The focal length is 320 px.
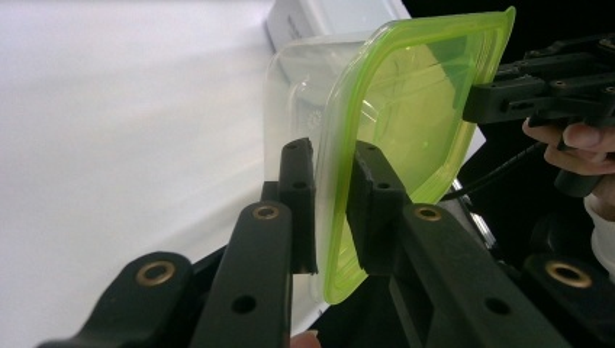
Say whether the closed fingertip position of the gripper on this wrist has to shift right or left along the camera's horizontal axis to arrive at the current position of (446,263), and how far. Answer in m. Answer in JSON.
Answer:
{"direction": "right", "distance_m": 0.022}

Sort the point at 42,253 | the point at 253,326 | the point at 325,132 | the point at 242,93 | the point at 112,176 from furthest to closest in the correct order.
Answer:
the point at 242,93
the point at 112,176
the point at 42,253
the point at 325,132
the point at 253,326

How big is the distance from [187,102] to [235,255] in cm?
19.1

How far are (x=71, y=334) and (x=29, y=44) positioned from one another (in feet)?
0.53

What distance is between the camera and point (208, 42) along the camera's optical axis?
0.25m

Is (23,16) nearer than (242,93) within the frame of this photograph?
Yes

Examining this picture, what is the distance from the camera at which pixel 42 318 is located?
14.4 centimetres

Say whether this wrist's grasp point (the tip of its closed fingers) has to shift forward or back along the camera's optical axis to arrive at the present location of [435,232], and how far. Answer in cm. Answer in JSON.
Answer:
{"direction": "back", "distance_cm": 3.7}

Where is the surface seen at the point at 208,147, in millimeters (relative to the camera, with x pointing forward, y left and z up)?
(222, 70, 19)

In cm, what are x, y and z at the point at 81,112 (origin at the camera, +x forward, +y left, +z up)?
(18.3, 13.2, 3.6)

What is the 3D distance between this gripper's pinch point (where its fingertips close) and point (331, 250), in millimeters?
32

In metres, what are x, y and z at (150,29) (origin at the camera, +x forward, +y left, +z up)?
(0.227, 0.114, 0.105)

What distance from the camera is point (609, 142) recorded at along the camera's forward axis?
185mm

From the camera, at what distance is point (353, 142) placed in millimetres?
99

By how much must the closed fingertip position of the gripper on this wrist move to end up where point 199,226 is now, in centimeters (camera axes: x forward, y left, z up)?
(9.2, 7.3, -3.8)

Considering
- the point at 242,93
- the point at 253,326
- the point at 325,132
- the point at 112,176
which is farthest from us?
the point at 242,93

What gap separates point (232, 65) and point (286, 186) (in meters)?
0.21

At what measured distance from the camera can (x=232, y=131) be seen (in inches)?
9.42

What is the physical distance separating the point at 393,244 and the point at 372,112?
0.09 m

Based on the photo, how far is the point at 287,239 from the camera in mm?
67

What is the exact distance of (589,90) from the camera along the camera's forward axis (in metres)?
0.17

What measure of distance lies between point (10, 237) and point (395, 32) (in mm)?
191

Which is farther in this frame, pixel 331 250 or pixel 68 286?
pixel 68 286

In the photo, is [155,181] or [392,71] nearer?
[392,71]

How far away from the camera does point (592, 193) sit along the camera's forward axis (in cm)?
24.7

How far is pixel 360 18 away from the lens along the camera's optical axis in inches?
10.80

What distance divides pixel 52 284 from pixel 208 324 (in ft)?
0.50
